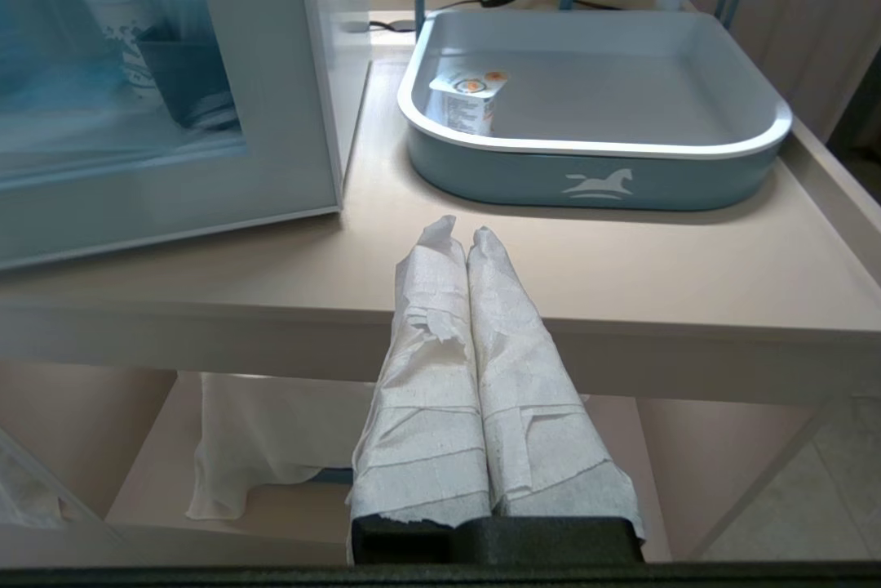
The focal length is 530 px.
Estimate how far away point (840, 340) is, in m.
0.368
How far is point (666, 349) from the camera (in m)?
0.395
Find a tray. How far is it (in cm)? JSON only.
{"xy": [642, 111], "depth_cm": 59.1}
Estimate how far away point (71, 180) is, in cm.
40.1
